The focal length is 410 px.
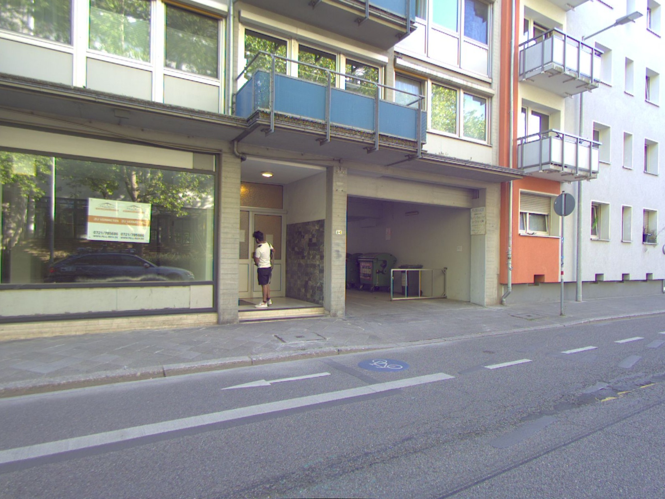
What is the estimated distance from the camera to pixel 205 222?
28.4 feet

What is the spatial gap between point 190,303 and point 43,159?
355cm

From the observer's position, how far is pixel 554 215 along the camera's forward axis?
13780 millimetres

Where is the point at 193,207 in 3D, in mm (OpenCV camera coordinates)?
(-3248, -934, 9532)

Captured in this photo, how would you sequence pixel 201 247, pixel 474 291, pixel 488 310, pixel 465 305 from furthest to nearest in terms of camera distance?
pixel 474 291, pixel 465 305, pixel 488 310, pixel 201 247

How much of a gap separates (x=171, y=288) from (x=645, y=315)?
11979 mm

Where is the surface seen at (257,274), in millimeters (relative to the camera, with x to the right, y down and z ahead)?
(-1676, 533, 9149)

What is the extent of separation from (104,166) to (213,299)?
3.17 meters

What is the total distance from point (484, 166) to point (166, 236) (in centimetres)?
991

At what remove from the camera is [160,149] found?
7630 millimetres

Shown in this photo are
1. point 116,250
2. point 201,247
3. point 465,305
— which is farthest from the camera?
point 116,250

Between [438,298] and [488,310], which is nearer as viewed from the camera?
[488,310]

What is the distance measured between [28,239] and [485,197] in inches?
506

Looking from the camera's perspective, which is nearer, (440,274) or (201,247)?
(201,247)

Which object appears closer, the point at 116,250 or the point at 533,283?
the point at 533,283

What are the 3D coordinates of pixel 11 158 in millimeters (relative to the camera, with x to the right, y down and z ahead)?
(-5365, -1460, 6817)

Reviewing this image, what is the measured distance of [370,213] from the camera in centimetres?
1641

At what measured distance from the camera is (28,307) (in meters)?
6.68

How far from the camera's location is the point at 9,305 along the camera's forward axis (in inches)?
256

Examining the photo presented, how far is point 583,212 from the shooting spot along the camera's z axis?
14553 millimetres

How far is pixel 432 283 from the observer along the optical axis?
1411 centimetres

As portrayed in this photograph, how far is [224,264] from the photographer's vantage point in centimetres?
817

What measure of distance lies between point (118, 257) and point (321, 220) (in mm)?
14307
